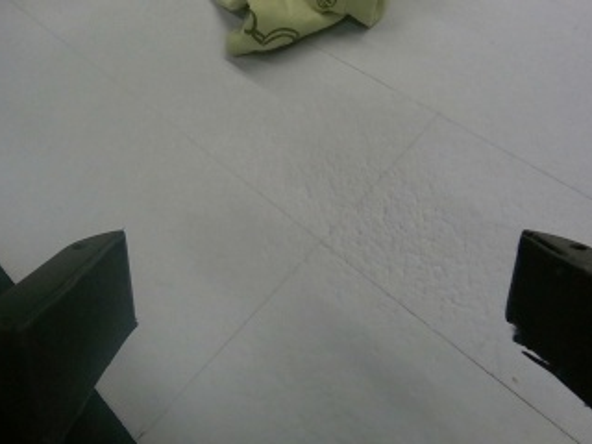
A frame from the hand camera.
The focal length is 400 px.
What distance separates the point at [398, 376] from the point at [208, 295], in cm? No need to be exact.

approximately 8 centimeters

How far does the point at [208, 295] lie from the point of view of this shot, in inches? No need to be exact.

approximately 7 inches

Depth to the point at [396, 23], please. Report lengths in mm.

approximately 239 millimeters

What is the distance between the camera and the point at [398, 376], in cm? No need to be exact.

approximately 16 centimeters

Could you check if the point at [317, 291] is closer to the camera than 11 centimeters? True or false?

false

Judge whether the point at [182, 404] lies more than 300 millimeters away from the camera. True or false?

false

